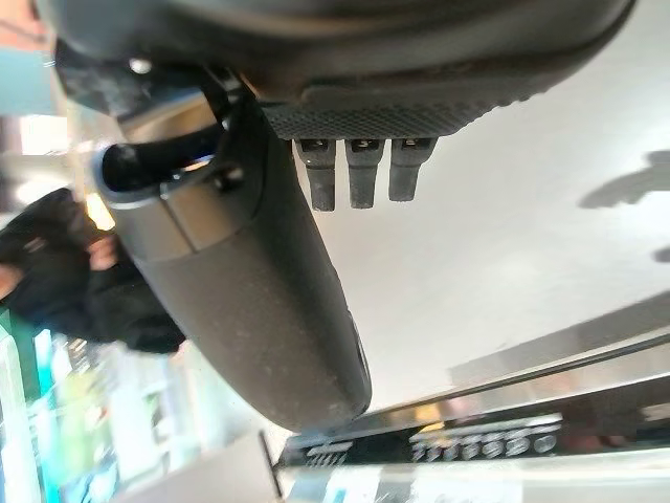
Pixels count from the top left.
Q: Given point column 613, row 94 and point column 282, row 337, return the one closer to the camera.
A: Point column 282, row 337
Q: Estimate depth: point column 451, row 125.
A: About 7.2 cm
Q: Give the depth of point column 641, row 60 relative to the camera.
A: About 18.1 cm
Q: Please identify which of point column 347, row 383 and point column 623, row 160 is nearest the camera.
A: Point column 347, row 383
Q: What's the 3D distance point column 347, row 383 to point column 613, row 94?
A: About 23.9 cm
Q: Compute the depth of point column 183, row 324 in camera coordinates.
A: About 7.3 cm
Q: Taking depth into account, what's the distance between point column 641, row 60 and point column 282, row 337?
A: About 25.9 cm
